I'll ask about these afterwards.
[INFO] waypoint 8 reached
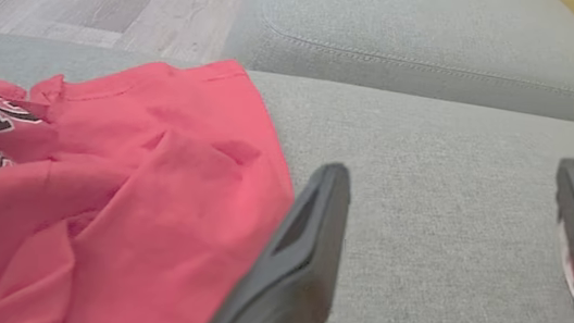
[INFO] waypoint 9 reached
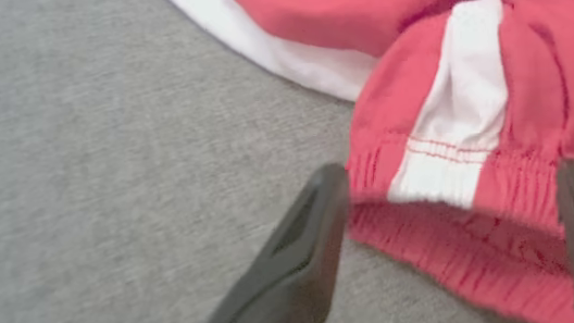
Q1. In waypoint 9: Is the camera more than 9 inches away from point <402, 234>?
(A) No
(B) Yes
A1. A

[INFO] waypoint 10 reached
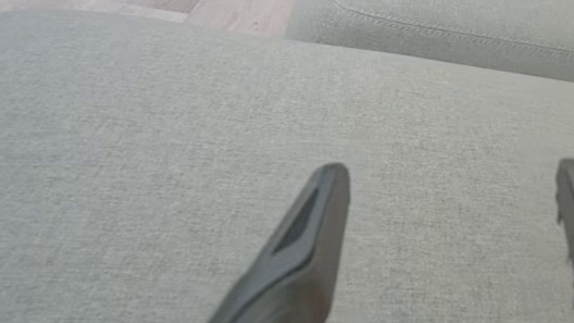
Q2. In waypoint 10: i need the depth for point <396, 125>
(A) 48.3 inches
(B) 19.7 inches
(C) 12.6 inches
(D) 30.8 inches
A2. C

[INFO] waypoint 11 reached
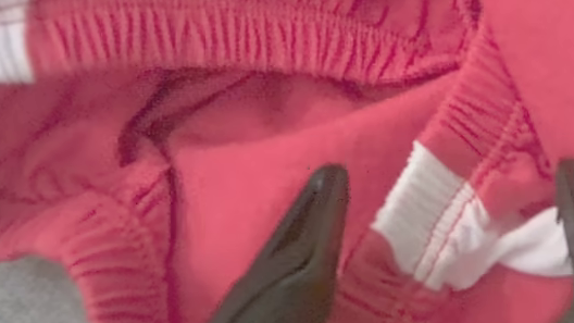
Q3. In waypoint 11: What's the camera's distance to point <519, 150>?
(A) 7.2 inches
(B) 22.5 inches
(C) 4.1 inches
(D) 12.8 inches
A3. C

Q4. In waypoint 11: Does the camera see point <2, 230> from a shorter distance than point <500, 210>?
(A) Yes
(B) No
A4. B

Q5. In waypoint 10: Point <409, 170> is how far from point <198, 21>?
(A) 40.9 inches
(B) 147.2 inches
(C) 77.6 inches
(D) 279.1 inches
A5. A

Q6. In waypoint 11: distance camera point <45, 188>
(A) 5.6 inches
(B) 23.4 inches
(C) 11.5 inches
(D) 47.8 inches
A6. A

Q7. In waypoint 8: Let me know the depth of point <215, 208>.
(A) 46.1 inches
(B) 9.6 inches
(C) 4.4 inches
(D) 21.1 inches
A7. B

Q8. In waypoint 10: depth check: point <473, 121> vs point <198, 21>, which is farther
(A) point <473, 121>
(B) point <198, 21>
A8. B

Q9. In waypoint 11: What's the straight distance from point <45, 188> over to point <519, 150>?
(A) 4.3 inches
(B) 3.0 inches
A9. A

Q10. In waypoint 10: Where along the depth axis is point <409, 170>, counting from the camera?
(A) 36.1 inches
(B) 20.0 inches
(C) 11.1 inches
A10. C

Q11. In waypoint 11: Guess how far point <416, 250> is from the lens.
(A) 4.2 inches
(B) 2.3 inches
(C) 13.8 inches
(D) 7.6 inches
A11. A

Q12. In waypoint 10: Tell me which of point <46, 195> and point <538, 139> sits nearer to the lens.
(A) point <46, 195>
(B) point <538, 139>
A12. A

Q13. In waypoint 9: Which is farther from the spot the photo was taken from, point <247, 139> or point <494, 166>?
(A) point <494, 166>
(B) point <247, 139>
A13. B

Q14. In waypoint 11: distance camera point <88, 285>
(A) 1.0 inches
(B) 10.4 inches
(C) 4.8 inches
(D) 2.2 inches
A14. C

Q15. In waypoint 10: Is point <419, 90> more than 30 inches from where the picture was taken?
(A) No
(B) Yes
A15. A

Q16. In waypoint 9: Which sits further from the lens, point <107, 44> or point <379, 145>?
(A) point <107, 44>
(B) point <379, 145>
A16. A

